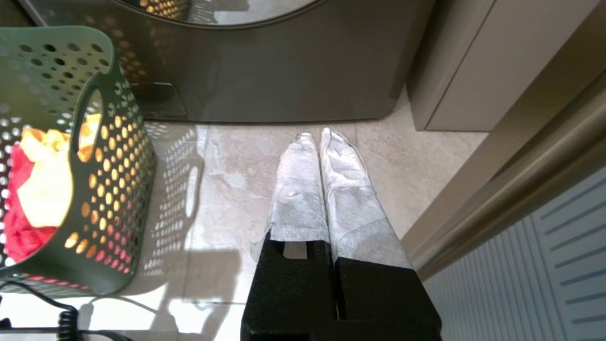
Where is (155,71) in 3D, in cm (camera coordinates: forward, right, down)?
(68.5, -27.7, -18.6)

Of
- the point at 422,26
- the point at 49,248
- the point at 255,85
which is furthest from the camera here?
the point at 255,85

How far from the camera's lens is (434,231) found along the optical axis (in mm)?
458

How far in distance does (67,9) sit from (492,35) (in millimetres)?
675

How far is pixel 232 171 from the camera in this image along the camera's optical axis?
78.0cm

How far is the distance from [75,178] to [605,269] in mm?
507

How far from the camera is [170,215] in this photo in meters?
0.74

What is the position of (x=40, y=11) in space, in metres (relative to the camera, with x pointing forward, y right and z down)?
(0.580, -0.428, -0.259)

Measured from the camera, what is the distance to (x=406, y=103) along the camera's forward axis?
85.7cm

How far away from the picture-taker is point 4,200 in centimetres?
63.1

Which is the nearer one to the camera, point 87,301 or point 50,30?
point 50,30

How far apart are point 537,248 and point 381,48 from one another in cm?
45.2

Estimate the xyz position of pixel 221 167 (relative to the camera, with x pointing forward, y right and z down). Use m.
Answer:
(0.783, -0.170, -0.006)

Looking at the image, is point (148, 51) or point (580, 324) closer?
point (580, 324)

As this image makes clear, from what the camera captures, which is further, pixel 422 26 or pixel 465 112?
pixel 465 112

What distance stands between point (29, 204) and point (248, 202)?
0.37 m

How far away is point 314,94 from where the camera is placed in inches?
29.40

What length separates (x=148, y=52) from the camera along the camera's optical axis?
639 millimetres

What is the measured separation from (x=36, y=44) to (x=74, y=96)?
0.383ft

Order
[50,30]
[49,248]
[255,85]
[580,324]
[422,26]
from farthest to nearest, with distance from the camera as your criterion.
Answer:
[255,85], [422,26], [50,30], [49,248], [580,324]

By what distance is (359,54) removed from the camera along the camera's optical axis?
650 millimetres

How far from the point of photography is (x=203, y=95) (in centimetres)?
74.5

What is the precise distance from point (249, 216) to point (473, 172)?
474 mm
